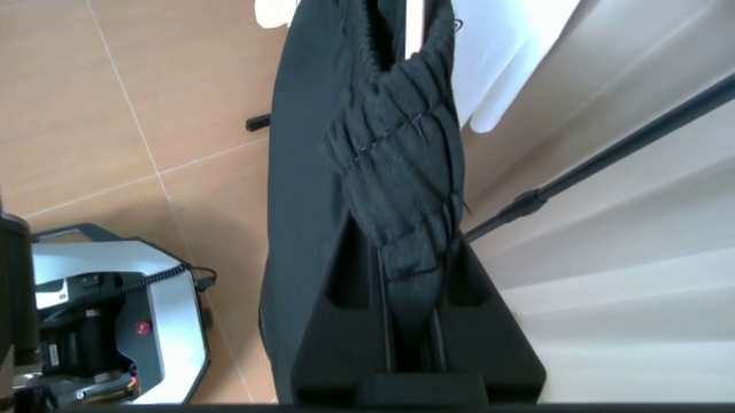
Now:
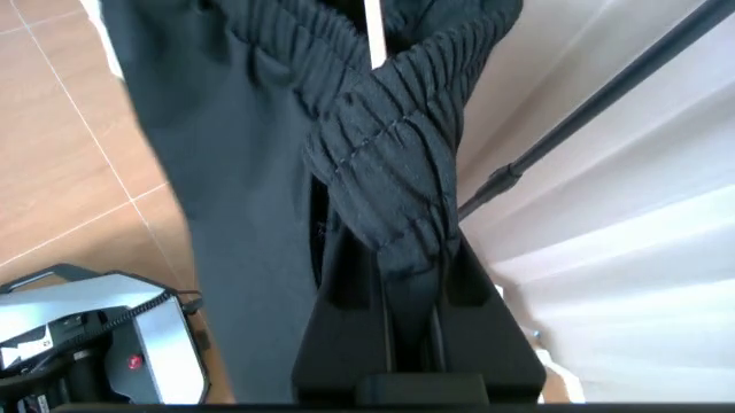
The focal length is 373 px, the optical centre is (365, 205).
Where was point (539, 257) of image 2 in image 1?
[543, 288]
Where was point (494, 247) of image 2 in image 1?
[500, 272]
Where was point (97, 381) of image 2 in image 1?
[104, 340]
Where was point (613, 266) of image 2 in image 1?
[616, 307]
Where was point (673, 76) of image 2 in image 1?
[700, 133]
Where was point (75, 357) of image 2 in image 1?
[87, 314]
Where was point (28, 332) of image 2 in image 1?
[46, 283]
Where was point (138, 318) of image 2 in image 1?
[152, 286]
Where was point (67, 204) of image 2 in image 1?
[97, 168]
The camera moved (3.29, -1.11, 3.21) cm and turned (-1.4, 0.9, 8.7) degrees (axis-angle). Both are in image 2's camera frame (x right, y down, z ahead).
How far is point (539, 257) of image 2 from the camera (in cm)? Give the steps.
In image 1: (543, 288)
Lens distortion: small
Corrected for the turn = (543, 288) rotated by (1.4, -0.9, -8.7) degrees = (545, 251)
Parallax in x = 545 - 539 = 6 px, too small to triangulate
Depth ≈ 99.6 cm
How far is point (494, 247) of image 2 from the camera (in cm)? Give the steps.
In image 1: (500, 272)
Lens distortion: small
Corrected for the turn = (500, 272) rotated by (1.4, -0.9, -8.7) degrees = (501, 242)
Parallax in x = 501 - 494 = 7 px, too small to triangulate
Depth ≈ 114.2 cm
